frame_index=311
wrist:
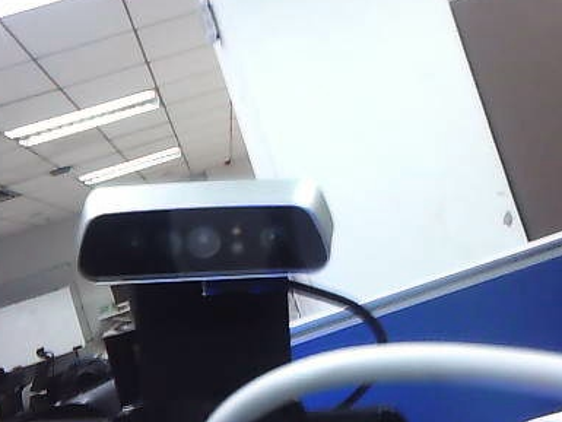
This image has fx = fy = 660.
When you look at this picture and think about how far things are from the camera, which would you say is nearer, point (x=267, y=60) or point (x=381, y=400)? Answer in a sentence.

Weighing point (x=267, y=60) against point (x=381, y=400) for camera distance, the nearer is point (x=381, y=400).

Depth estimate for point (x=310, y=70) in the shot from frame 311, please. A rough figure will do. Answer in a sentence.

Looking through the camera, point (x=310, y=70) in the shot from frame 311 is about 2.0 m away.

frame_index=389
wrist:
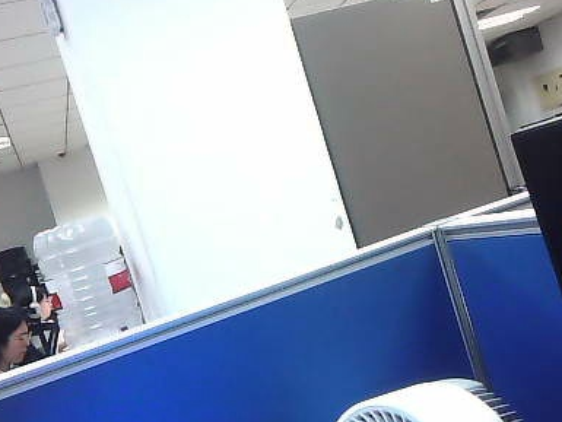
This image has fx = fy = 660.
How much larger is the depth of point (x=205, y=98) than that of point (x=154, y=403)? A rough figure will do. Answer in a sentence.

How much farther point (x=205, y=98) is than point (x=154, y=403) from the camera: 1.3 m.

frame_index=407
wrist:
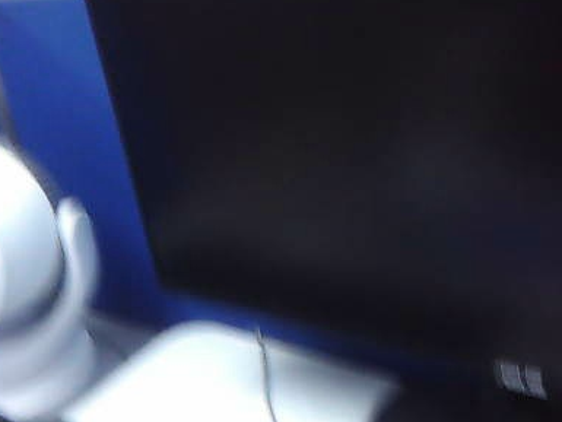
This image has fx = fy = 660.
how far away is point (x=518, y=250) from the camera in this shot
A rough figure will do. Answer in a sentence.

From the lens, point (x=518, y=250) is about 0.4 m away.

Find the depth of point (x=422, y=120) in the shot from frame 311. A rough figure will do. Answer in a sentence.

Point (x=422, y=120) in the shot from frame 311 appears at a camera distance of 2.0 m.

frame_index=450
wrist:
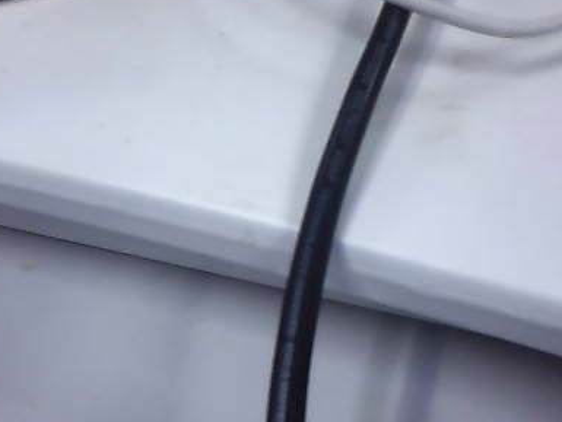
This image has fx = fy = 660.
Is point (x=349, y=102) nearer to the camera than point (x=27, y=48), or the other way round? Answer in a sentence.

Of point (x=27, y=48) and point (x=349, y=102), nearest the camera position is point (x=349, y=102).

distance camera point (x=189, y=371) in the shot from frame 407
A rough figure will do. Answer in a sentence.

Looking through the camera, point (x=189, y=371) in the shot from frame 407 is about 0.7 m away.

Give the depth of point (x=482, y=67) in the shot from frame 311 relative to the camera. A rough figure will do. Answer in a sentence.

The picture puts point (x=482, y=67) in the shot from frame 311 at a depth of 2.0 m.

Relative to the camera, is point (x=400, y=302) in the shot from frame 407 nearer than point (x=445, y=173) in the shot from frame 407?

No

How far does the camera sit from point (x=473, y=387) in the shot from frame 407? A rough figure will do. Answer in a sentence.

The z-distance from the camera to point (x=473, y=387) in the shot from frame 407 is 0.6 m.

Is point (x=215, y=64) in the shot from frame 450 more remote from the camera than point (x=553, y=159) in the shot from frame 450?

Yes

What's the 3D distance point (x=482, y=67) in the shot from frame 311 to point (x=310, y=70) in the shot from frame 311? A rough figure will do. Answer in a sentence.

Going straight from point (x=482, y=67) in the shot from frame 311 to point (x=310, y=70) in the shot from frame 311 covers 0.5 m.

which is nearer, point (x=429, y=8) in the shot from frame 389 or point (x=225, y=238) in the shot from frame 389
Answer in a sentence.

Looking at point (x=429, y=8) in the shot from frame 389 and point (x=225, y=238) in the shot from frame 389, the camera sits closer to point (x=225, y=238) in the shot from frame 389.

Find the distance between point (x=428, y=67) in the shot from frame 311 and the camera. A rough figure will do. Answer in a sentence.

The estimated depth of point (x=428, y=67) in the shot from frame 311 from the camera is 2.0 m.

